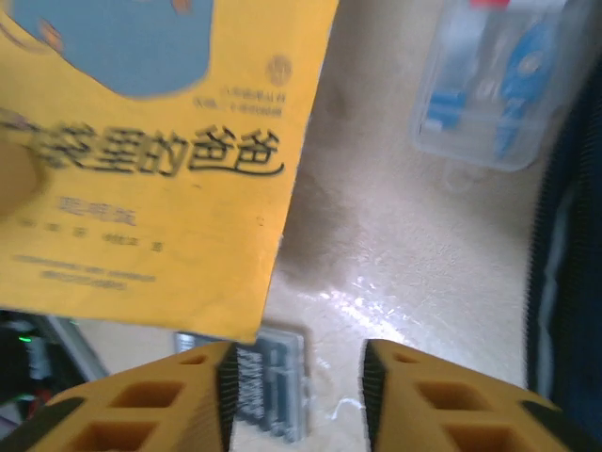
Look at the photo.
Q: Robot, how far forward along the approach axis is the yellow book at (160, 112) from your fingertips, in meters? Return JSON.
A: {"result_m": 0.053}
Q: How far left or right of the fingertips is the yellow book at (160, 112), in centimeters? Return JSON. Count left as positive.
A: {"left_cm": 4.7}
